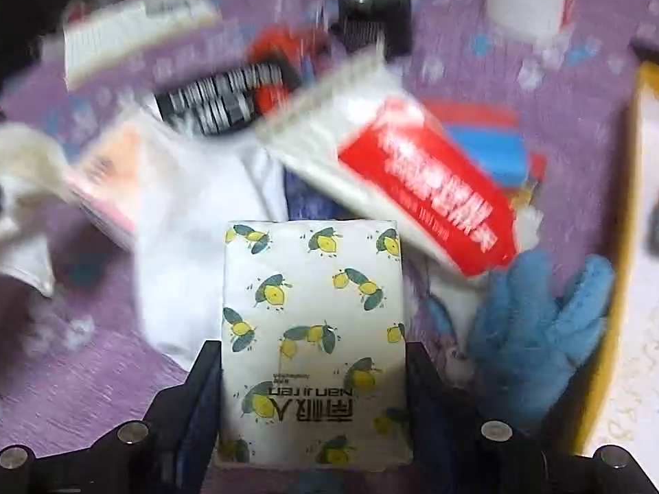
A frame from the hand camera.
Operator: Scanning the photo from the right edge inward, does the blue glove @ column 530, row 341 show up later than the lemon-print tissue pack? Return JSON.
Robot: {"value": "no"}
Operator: Sorting detections by x ascending, would the blue glove come after or before an object sitting exactly at the image centre? Return JSON.
Robot: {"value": "after"}
